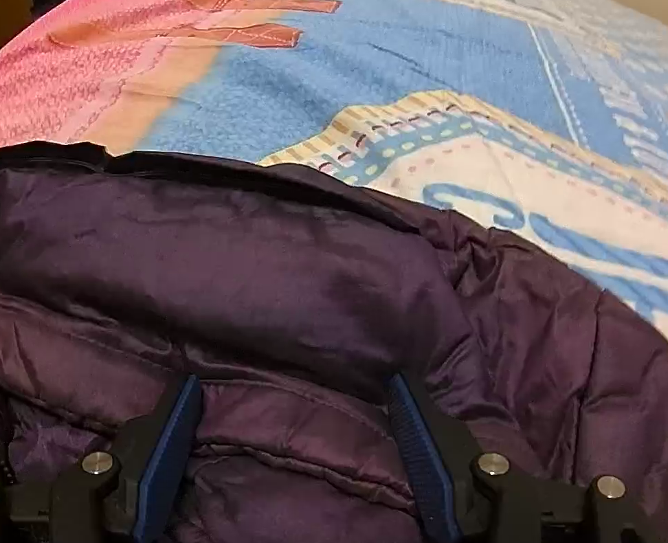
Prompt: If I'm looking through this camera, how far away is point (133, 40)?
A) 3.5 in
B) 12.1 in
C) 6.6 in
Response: B) 12.1 in

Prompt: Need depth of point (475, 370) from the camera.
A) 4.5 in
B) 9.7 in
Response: A) 4.5 in

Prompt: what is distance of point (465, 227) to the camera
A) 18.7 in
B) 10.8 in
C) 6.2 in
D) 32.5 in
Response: C) 6.2 in

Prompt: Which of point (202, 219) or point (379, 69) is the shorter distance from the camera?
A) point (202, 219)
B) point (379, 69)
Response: A) point (202, 219)

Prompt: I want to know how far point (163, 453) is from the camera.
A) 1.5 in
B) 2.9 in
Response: B) 2.9 in

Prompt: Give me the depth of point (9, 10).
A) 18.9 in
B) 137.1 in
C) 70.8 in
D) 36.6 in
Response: D) 36.6 in

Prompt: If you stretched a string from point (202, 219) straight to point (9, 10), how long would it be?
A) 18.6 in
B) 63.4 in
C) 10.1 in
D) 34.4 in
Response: B) 63.4 in

